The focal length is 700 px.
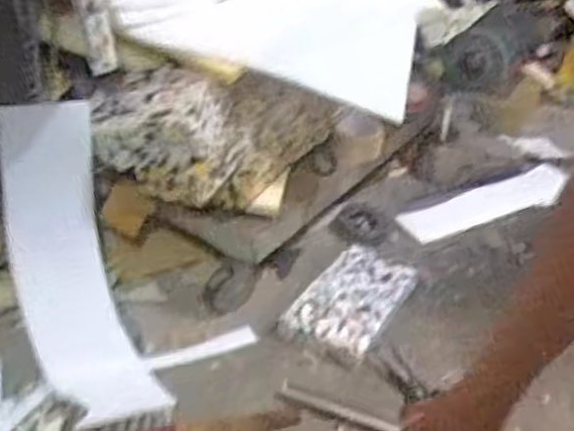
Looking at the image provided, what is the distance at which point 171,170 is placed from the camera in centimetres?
108.9

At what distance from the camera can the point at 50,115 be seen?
3.444ft

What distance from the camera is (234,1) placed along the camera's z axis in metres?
1.220

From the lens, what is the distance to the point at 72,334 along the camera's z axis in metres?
1.083

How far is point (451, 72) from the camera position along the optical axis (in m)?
1.836

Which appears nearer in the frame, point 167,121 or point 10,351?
point 167,121

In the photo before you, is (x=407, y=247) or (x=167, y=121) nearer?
(x=167, y=121)

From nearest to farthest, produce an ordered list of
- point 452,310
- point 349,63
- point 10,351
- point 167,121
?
point 167,121
point 10,351
point 452,310
point 349,63

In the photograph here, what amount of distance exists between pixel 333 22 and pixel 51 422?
989 mm

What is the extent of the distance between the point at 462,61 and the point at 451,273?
67.5 centimetres

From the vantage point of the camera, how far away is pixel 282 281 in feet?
4.346

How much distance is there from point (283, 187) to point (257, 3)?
13.70 inches

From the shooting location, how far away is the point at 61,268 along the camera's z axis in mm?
1119

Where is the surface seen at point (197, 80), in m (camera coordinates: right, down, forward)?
(-0.142, -0.213, 1.112)

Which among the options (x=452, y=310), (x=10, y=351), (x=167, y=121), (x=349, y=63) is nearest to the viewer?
(x=167, y=121)

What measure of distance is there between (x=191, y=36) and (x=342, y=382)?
651 millimetres

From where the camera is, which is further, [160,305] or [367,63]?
[367,63]

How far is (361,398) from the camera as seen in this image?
1.138m

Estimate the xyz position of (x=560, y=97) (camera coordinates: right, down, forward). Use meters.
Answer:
(0.806, -0.347, 2.110)

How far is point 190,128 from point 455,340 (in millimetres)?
621

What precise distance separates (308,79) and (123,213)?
57.9 centimetres

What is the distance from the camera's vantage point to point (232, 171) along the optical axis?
1.130 meters

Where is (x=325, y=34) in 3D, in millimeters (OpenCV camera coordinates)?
(82, -390, 1527)
